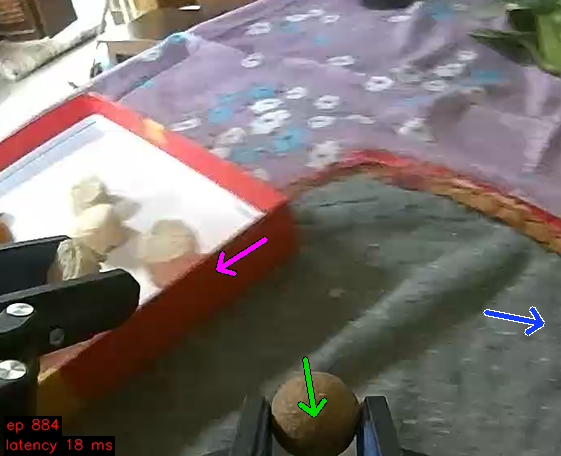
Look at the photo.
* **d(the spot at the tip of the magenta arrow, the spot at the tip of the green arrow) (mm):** 115
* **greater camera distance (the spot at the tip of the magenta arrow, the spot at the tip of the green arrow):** spot at the tip of the magenta arrow
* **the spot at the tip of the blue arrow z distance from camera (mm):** 190
